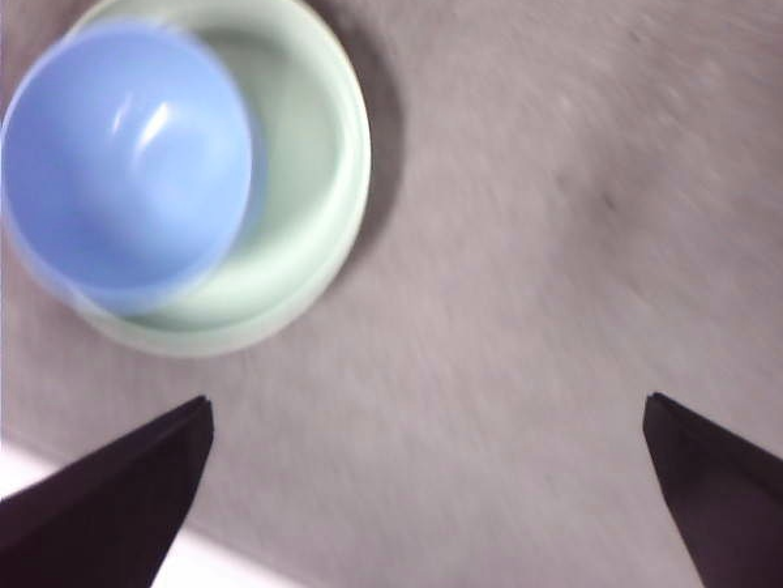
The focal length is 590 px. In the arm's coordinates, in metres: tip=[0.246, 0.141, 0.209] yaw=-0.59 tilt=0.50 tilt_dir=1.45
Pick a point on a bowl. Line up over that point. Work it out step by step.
Bowl: pixel (125, 162)
Going straight down, the gripper lands at: (513, 356)
Offset right in the picture: about -0.208 m
Offset up in the picture: about 0.102 m
Picture right, in the arm's axes = (cos(yaw), sin(yaw)) = (cos(-0.59), sin(-0.59)) = (0.831, -0.556)
Picture up, in the arm's axes = (-sin(yaw), cos(yaw)) = (0.556, 0.831)
Move = offset right * picture right + offset up * picture up = -0.208 * (0.831, -0.556) + 0.102 * (0.556, 0.831) = (-0.116, 0.200) m
New position = tip + move = (0.246, 0.141) + (-0.116, 0.200) = (0.130, 0.341) m
Length of the move = sqrt((-0.116)^2 + 0.200^2) = 0.231 m
Already lined up (within 0.02 m)? 0.231 >= 0.02, so no
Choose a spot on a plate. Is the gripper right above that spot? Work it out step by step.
Plate: pixel (315, 144)
Going straight down, the gripper lands at: (513, 356)
Offset right in the picture: about -0.103 m
Offset up in the picture: about 0.111 m
Picture right, in the arm's axes = (cos(yaw), sin(yaw)) = (cos(-0.59), sin(-0.59)) = (0.831, -0.556)
Picture up, in the arm's axes = (-sin(yaw), cos(yaw)) = (0.556, 0.831)
Move = offset right * picture right + offset up * picture up = -0.103 * (0.831, -0.556) + 0.111 * (0.556, 0.831) = (-0.024, 0.150) m
New position = tip + move = (0.246, 0.141) + (-0.024, 0.150) = (0.222, 0.291) m
Length of the move = sqrt((-0.024)^2 + 0.150^2) = 0.152 m
Lined up (within 0.02 m)? 0.152 >= 0.02, so no
